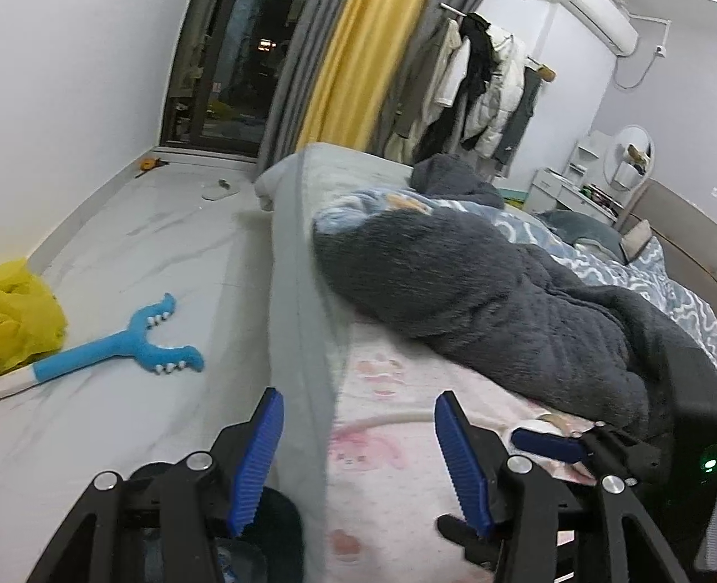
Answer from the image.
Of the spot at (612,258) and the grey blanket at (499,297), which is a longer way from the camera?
the spot at (612,258)
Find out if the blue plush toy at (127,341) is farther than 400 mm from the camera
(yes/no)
yes
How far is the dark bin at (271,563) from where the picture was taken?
~445 mm
